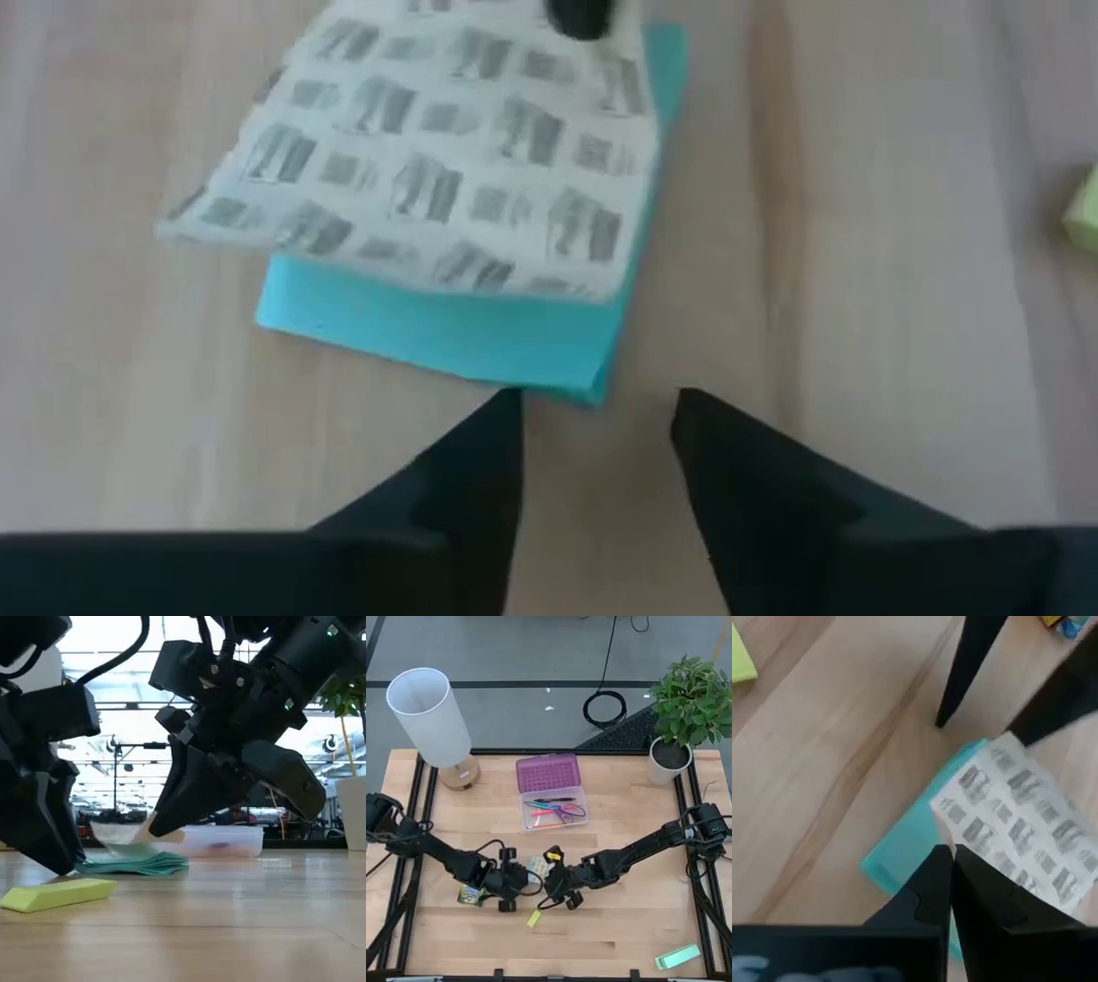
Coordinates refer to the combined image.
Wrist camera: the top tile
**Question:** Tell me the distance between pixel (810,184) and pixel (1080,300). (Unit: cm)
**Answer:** 5.2

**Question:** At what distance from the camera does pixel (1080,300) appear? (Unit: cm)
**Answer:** 10.3

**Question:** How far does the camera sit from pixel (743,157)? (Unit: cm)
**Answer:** 11.9

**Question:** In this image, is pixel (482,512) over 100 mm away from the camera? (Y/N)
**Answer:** N

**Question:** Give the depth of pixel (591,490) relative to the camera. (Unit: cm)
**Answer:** 10.7

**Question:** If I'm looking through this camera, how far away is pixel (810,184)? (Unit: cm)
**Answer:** 11.6

